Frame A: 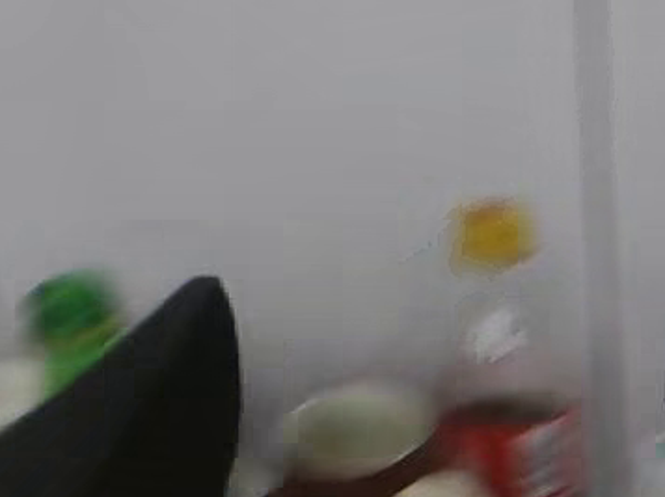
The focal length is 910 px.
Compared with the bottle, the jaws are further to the left in the image.
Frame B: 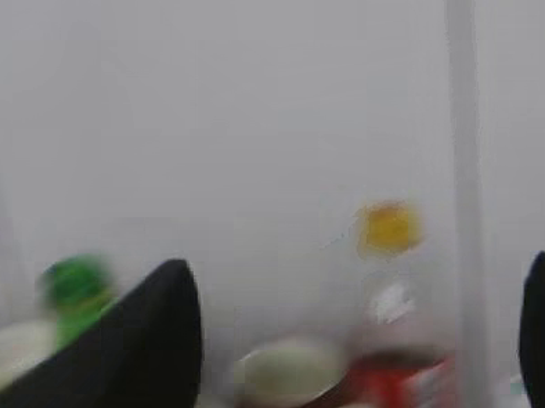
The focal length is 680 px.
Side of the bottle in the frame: right.
